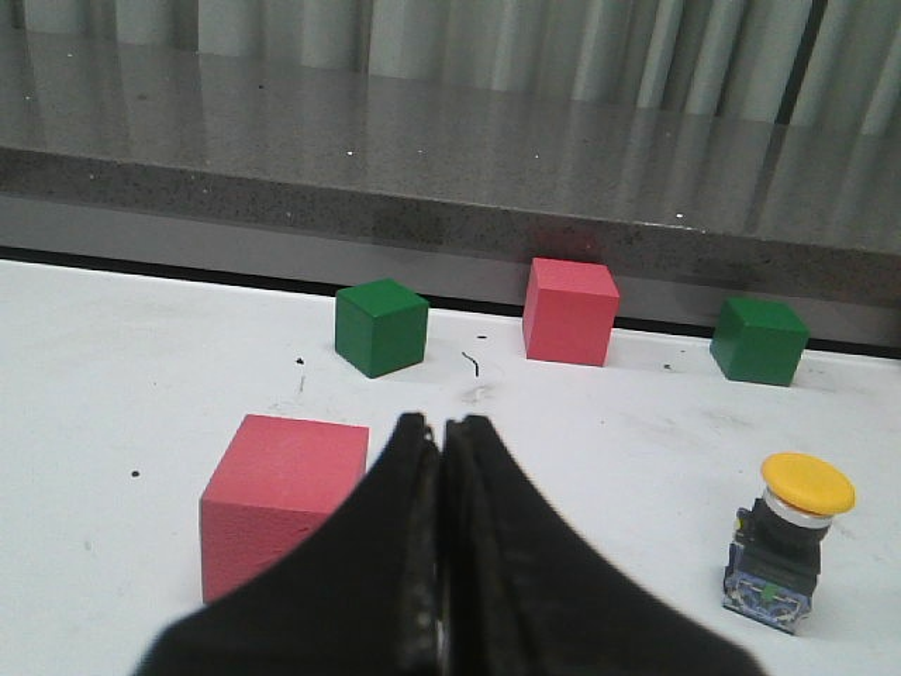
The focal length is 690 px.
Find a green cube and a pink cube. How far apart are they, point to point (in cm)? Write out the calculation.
Green cube: pixel (380, 316), depth ~ 45.5 cm
Pink cube: pixel (570, 296), depth ~ 49.6 cm
Offset across the image ~ 13.3 cm
Depth offset = 49.6 - 45.5 = 4.1 cm
Straight-line distance = sqrt(offset across the image**2 + depth offset**2) = sqrt(13.3**2 + 4.1**2) = 13.9 cm
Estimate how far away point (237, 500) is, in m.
0.269
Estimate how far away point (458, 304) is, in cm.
58.9
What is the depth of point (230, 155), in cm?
59.0
